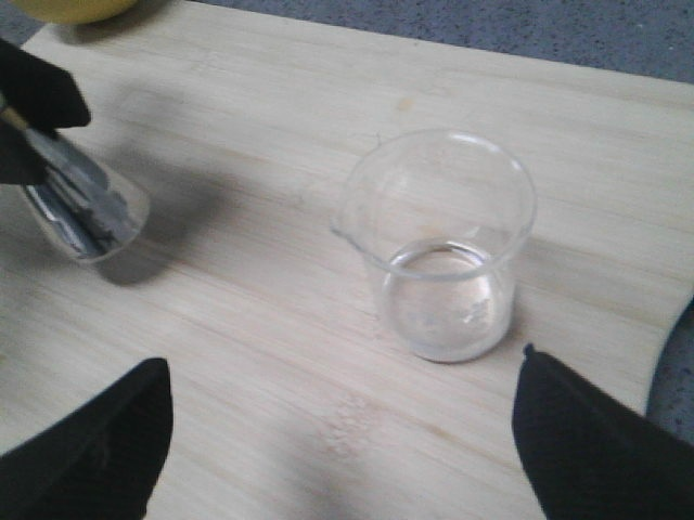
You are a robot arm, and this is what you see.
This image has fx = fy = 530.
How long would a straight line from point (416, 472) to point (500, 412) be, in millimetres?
31 millimetres
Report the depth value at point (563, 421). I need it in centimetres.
9.7 centimetres
